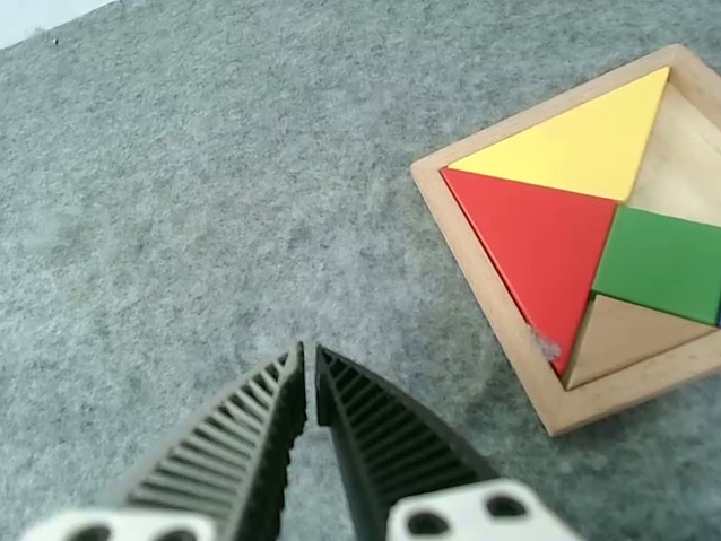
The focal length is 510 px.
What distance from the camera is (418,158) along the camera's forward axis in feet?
0.757

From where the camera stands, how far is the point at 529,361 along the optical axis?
166 millimetres

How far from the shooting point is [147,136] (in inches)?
11.74

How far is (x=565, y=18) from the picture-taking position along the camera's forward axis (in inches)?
9.79

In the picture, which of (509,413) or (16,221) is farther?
(16,221)

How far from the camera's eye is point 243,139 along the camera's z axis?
0.892 feet

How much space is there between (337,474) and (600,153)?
152mm

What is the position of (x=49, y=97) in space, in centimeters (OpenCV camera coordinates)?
(-21.5, -11.9, 35.2)

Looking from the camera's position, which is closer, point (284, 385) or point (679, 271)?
point (284, 385)

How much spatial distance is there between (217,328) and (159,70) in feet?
0.656

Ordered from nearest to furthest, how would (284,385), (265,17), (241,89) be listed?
(284,385), (241,89), (265,17)

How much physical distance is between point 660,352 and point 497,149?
9.8 cm

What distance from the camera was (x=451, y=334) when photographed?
0.611ft

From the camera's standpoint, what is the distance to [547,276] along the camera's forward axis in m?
0.176

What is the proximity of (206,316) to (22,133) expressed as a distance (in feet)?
0.743

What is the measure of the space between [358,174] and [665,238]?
126 mm

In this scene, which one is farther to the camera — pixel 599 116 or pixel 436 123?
pixel 436 123

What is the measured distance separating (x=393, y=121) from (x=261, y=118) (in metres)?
0.076

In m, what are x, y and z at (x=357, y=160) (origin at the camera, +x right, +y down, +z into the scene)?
(-0.001, -0.052, 0.240)

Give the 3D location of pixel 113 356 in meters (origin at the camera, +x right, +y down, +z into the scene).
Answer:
(-0.110, 0.038, 0.227)

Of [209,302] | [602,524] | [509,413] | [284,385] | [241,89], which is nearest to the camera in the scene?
[284,385]

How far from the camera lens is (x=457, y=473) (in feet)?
0.282

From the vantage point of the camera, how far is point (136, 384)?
0.217 meters
